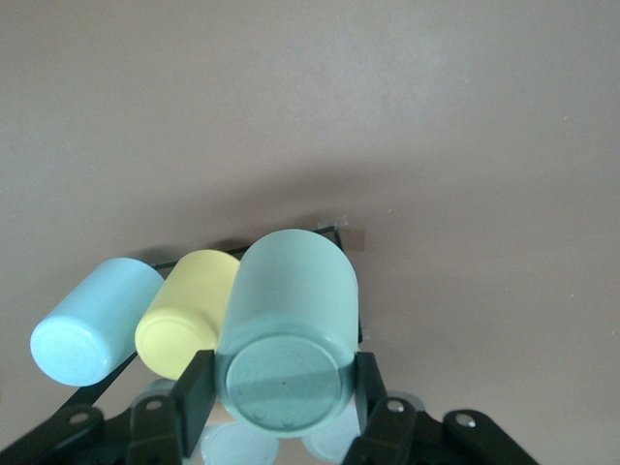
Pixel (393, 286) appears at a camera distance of 396mm.
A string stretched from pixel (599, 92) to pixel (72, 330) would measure 472mm.
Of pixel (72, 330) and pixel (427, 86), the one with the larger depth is pixel (427, 86).
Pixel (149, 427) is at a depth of 104mm.
